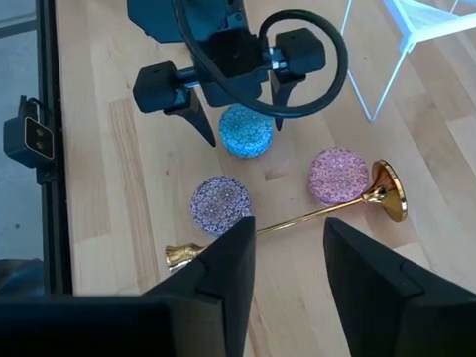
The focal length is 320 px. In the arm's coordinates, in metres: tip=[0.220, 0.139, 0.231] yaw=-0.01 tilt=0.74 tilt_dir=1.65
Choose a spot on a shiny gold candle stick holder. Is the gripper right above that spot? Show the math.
Shiny gold candle stick holder: at (385, 194)
Where the gripper would land: (291, 280)
Offset right in the image ≈ 0.095 m
Offset up in the image ≈ 0.079 m
Image right, in the arm's axes = (cos(yaw), sin(yaw)) = (cos(-0.01), sin(-0.01)) = (1.000, -0.010)
Image up, in the arm's axes = (-sin(yaw), cos(yaw)) = (0.010, 1.000)
Move = offset right × image right + offset up × image up = 0.095 × (1.000, -0.010) + 0.079 × (0.010, 1.000) = (0.096, 0.078) m
Goal = tip + move = (0.220, 0.139) + (0.096, 0.078) = (0.316, 0.217) m
Length of the move = √(0.096² + 0.078²) = 0.124 m
Lined up (within 0.02 m)? 0.124 ≥ 0.02, so no
